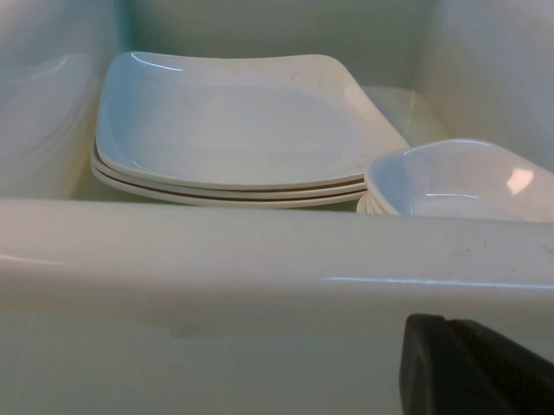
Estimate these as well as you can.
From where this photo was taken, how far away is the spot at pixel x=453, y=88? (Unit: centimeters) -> approximately 50.6 cm
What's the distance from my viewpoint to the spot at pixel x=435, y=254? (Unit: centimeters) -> approximately 12.9 cm
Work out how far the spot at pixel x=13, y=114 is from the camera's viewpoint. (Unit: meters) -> approximately 0.290 m
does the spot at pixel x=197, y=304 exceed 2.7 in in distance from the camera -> yes
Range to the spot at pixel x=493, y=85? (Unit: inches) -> approximately 17.3 in
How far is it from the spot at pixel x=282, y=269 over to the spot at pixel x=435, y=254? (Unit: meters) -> approximately 0.038 m
